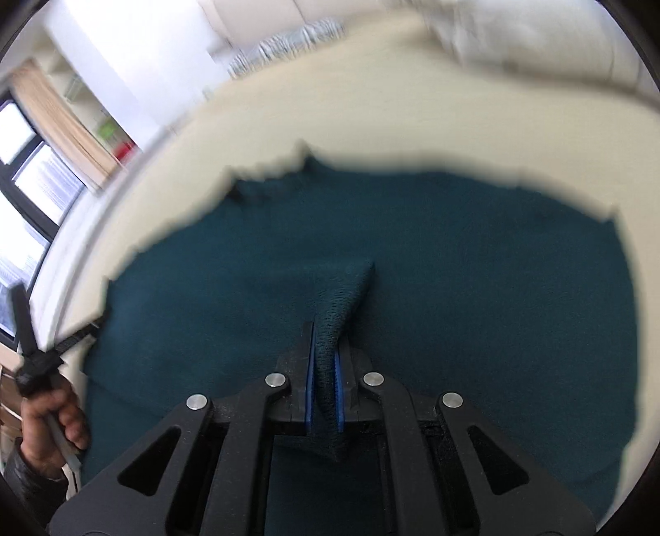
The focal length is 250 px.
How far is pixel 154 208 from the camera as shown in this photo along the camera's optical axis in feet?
1.176

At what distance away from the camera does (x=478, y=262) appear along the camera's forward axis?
0.413 ft

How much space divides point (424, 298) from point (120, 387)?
0.258 m

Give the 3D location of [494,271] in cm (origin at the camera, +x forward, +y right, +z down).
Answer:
(11.9, 9.5, -0.1)

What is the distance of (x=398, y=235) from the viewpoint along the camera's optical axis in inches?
6.00

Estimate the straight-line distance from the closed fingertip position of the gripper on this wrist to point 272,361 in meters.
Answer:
0.032

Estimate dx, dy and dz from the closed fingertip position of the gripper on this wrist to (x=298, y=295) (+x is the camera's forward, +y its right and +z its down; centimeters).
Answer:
(2.3, -1.6, -2.3)

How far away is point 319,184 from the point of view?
0.668 ft

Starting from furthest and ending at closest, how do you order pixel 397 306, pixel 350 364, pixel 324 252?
pixel 324 252, pixel 397 306, pixel 350 364

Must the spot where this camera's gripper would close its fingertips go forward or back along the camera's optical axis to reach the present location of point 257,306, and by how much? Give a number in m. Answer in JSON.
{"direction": "forward", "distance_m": 0.031}

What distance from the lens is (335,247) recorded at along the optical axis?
0.163 metres

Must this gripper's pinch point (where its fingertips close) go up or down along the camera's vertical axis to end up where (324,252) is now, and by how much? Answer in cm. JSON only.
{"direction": "up", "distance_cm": 4.9}

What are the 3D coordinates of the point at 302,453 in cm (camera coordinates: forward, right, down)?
(10.5, -1.0, 9.1)

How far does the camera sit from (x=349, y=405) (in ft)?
0.237

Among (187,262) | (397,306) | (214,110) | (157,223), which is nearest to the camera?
(397,306)

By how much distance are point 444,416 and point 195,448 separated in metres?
0.071

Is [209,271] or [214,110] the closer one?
[209,271]

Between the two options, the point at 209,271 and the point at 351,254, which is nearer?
the point at 351,254

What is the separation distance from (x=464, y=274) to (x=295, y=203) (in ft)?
0.452

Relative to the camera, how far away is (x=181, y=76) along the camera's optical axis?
1223 millimetres

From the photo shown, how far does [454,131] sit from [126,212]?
62.3 cm

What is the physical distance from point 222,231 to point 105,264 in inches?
13.87

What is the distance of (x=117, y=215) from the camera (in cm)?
48.2

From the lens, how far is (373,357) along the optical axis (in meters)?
0.120

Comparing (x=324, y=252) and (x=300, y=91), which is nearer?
(x=324, y=252)

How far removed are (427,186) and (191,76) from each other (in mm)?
2005

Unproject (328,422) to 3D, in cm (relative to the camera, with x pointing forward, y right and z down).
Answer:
(10.0, 0.3, 6.6)
